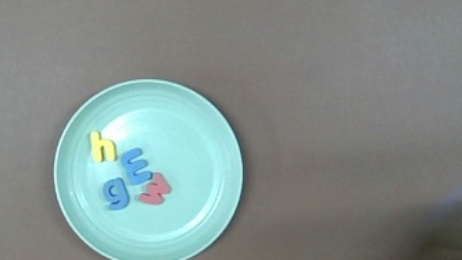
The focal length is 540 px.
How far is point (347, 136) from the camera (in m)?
0.60
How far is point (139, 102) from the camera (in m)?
0.58
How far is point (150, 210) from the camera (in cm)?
59.2
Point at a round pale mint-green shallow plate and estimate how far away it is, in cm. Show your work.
Position in the image: (186, 139)
Opposite edges: (54, 173), (242, 173)
Apparent size = 242 - 54 = 188 px
True size ≈ 19.9 cm
Depth = focal length × true size / apparent size = 540 × 19.9 / 188 = 57.2 cm
